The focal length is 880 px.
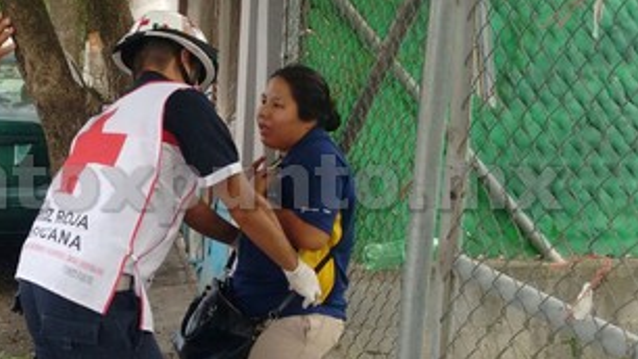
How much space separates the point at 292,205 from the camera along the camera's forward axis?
270cm

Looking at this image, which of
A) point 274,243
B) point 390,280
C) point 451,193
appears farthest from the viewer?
point 390,280

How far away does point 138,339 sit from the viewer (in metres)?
2.32

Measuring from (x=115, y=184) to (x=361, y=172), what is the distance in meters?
1.44

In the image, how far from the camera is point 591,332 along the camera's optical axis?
1721 millimetres

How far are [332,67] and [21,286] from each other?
1.62m

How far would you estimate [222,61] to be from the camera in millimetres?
6203

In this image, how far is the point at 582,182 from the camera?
15.1 ft

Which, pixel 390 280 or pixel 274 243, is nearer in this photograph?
pixel 274 243

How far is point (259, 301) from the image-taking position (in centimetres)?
287

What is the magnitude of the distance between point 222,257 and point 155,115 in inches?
92.5

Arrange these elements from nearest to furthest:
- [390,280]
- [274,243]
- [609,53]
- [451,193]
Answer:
[451,193] < [274,243] < [390,280] < [609,53]

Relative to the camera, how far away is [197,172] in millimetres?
2350

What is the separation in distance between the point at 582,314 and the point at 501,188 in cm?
209

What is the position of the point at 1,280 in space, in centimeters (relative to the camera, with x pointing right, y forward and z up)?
(-233, 624, -75)

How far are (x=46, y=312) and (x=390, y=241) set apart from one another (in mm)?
1752

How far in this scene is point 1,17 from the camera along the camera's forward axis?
2.63 meters

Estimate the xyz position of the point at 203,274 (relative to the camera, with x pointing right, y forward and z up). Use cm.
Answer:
(-71, 533, -58)

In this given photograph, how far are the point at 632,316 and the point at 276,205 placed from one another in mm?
2727

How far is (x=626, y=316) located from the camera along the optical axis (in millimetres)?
4789

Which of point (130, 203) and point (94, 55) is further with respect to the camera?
point (94, 55)

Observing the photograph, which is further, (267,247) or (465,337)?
(465,337)

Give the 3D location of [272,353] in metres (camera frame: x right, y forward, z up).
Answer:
(-0.15, 2.79, -0.55)
